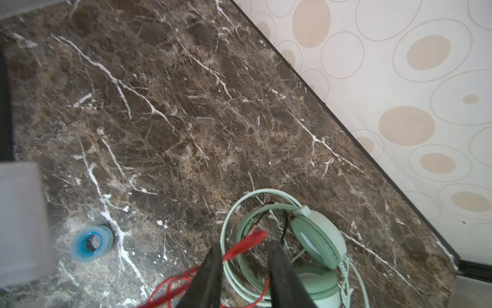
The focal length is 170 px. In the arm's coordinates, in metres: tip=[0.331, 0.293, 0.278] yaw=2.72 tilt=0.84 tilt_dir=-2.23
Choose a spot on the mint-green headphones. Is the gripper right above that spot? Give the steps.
Mint-green headphones: pixel (316, 236)
Going straight down, the gripper lands at: (210, 226)
Gap right in the picture ≈ 0.173 m
Gap up in the picture ≈ -0.015 m
Picture right, in the arm's axes = (cos(yaw), sin(yaw)) = (cos(2.72), sin(2.72)) = (-0.912, 0.409)
Picture up, in the arm's axes = (-sin(yaw), cos(yaw)) = (-0.409, -0.912)
Move = gap right × picture right + gap up × picture up = 0.173 × (-0.912, 0.409) + (-0.015) × (-0.409, -0.912) = (-0.152, 0.084) m
Goal = tip + move = (0.331, 0.293) + (-0.152, 0.084) = (0.179, 0.377) m
Distance to move = √((-0.152)² + 0.084²) = 0.174 m
Lined up (within 0.02 m)? 0.174 ≥ 0.02, so no
